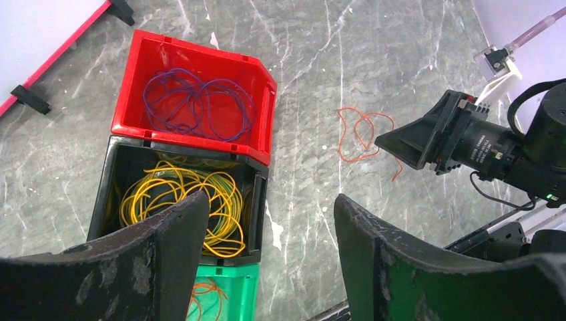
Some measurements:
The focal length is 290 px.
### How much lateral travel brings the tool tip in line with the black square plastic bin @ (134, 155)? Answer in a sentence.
It's 15.3 cm left.

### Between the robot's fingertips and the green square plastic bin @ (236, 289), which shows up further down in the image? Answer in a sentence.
In the image, the green square plastic bin @ (236, 289) appears further down.

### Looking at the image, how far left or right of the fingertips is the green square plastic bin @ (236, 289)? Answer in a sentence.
It's 5.0 cm left.

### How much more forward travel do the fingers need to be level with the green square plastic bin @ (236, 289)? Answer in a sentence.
It's 2.0 cm.

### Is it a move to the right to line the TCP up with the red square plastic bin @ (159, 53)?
No

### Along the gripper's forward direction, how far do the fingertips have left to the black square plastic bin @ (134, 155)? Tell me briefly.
11.7 cm forward.

